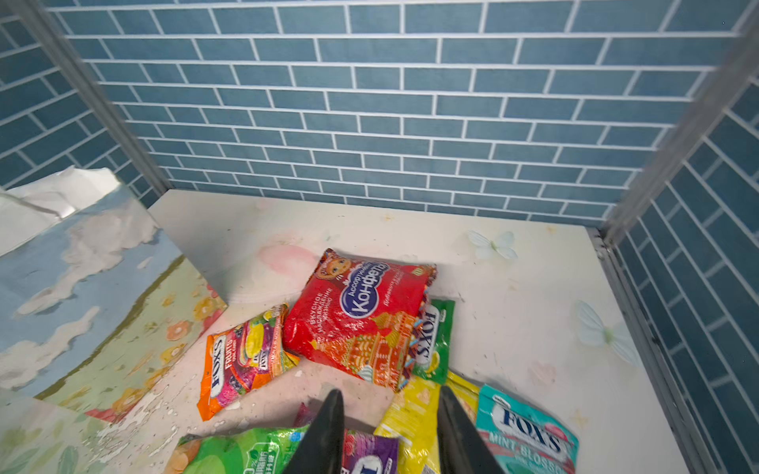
Should you shift left or right to be lined up with the large red packet located at (354, 313)?
Answer: left
In this wrist-cam shot, is the green chips packet located at (433, 349) on the left or the right side of the fingers?
Answer: right
From the fingertips, how far forward (along the gripper axis) is the large red packet located at (354, 313)? (in cm)
Answer: 26.4 cm
Give the along-axis distance from the fingertip plane to the green chips packet located at (433, 349). (in cm)
Answer: 24.3 cm
